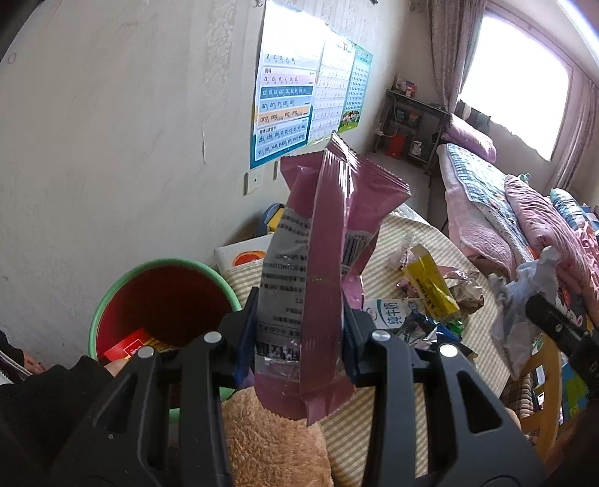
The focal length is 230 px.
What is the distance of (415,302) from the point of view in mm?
318

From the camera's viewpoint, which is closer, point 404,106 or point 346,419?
point 346,419

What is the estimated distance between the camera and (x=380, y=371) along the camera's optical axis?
2.46 inches

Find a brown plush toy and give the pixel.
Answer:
(273,442)

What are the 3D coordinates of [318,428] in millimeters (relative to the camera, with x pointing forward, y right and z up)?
(173, 21, -197)

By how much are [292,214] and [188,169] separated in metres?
0.527

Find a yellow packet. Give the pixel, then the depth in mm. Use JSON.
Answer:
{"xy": [431, 288], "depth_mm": 312}

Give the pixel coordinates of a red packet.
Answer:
(131, 346)

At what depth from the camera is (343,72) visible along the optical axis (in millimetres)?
960

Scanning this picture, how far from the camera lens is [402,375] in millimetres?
54

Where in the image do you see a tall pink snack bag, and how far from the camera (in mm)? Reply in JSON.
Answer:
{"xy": [325, 263], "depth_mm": 89}

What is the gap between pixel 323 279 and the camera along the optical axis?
0.087 metres

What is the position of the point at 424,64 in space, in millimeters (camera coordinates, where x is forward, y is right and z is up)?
(1737, 1414, 1905)

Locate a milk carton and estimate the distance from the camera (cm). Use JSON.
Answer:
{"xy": [388, 311], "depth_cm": 30.4}

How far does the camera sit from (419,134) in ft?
7.047

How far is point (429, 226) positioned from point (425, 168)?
6.688ft

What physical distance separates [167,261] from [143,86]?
34.6 centimetres

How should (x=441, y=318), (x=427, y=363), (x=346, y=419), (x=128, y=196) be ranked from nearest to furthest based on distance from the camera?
(x=427, y=363)
(x=346, y=419)
(x=441, y=318)
(x=128, y=196)

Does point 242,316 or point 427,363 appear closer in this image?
point 427,363

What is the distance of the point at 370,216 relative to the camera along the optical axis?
11.1 cm

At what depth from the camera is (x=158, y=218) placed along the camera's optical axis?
0.506 meters

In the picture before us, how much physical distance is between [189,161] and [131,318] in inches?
15.49
